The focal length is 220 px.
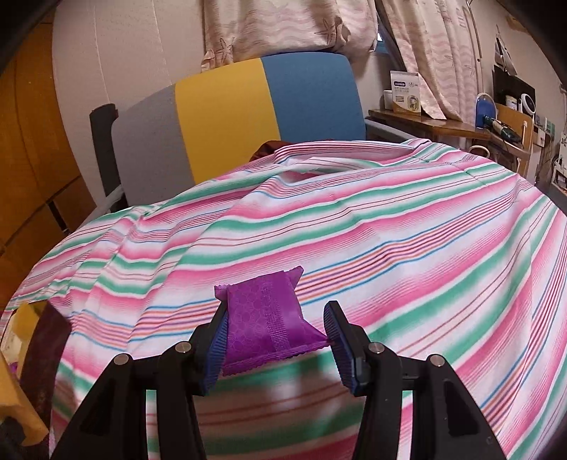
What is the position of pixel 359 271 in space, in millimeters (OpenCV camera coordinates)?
(74, 22, 189)

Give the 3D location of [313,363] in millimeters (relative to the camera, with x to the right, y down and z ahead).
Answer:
(24, 79, 132)

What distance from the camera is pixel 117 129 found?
2.266 ft

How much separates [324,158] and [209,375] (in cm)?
37.1

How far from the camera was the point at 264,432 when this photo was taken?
97mm

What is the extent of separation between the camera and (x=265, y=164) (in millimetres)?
386

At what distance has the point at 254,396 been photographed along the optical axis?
0.118m

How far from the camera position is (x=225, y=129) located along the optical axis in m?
0.737

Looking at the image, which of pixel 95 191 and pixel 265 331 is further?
pixel 95 191

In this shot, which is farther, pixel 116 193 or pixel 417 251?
pixel 116 193

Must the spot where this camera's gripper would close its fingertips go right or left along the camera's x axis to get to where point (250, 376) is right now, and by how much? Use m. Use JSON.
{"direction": "left", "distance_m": 0.020}

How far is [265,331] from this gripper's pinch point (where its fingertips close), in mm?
35

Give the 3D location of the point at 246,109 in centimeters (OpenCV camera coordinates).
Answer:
(-12.1, -52.9, 71.0)

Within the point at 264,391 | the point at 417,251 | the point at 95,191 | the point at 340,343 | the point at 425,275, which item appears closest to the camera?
the point at 340,343

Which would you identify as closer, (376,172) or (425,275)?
(425,275)

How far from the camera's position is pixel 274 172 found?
0.313 m

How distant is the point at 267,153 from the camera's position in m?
0.566

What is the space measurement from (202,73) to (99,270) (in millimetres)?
857

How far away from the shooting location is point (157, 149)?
74.8cm

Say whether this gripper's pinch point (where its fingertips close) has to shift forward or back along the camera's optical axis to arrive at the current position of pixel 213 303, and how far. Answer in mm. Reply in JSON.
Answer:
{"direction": "forward", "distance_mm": 55}

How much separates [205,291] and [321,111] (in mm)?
829

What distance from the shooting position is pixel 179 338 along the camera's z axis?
15.9 cm

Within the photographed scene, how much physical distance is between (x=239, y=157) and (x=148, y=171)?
415 mm

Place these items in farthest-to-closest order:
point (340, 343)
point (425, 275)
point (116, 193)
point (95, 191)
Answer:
point (95, 191) → point (116, 193) → point (425, 275) → point (340, 343)

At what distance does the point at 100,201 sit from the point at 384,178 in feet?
5.223

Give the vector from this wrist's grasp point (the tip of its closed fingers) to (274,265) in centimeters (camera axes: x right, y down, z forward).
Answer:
(-0.5, -1.9, 8.3)
